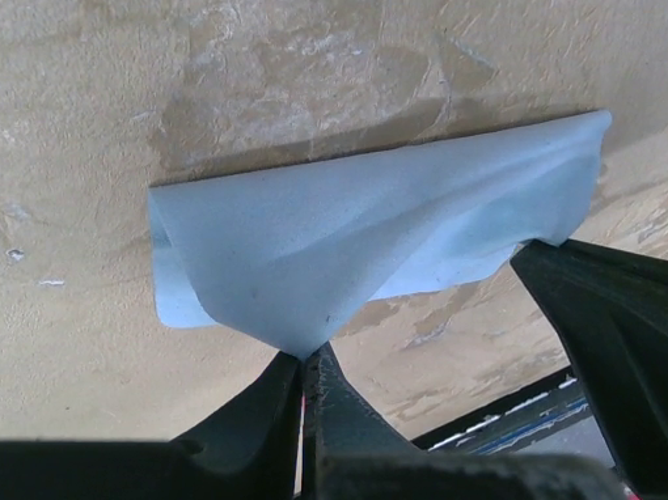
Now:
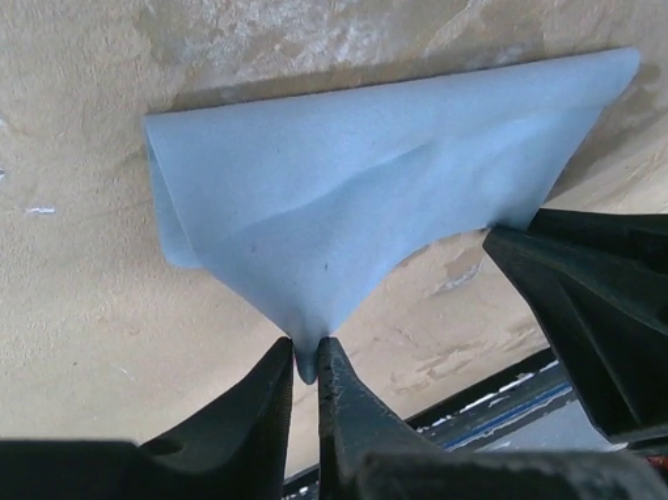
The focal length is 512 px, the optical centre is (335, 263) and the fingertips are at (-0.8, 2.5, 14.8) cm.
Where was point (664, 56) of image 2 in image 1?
[610, 157]
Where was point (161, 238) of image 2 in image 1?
[157, 304]
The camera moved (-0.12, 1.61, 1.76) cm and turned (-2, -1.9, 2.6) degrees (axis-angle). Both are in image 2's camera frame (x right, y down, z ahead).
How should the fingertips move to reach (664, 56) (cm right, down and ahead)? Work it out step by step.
Same point in image 1: (610, 157)
Lens distortion: small
Corrected for the turn = (610, 157) rotated by (2, 1.9, -2.6) degrees = (629, 123)
Disparity in y = 123 − 56 = 67 px
Pixels from centre = 123 − 263 = -140 px
Depth = (focal length × move down − pixels from centre × move ahead) / disparity = (512 × 1.61 − (-140) × 1.76) / 67 = (824.32 − (-246.4)) / 67 = 1070.72 / 67 = 16.0 cm
Right of the camera ≈ 10.5 cm
Down from the camera ≈ -6.6 cm
From the fingertips = (right, down, depth) − fingertips = (10.5, -6.6, 16.0) − (-0.8, 2.5, 14.8) = (11.3, -9.1, 1.2) cm
Between the fingers? no
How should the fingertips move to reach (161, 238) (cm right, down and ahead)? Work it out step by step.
Same point in image 1: (157, 304)
Lens distortion: small
Corrected for the turn = (157, 304) rotated by (2, 1.9, -2.6) degrees = (178, 293)
Disparity in y = 293 − 238 = 55 px
Pixels from centre = 293 − 263 = 30 px
Depth = (focal length × move down − pixels from centre × move ahead) / disparity = (512 × 1.61 − 30 × 1.76) / 55 = (824.32 − 52.8) / 55 = 771.52 / 55 = 14.0 cm
Right of the camera = (x − centre x) × depth / focal length = (161 − 335) × 14.0 / 512 = -4.8 cm
Down from the camera = (y − centre y) × depth / focal length = (238 − 263) × 14.0 / 512 = -0.7 cm
From the fingertips = (right, down, depth) − fingertips = (-4.8, -0.7, 14.0) − (-0.8, 2.5, 14.8) = (-4.0, -3.2, -0.8) cm
Between the fingers? no
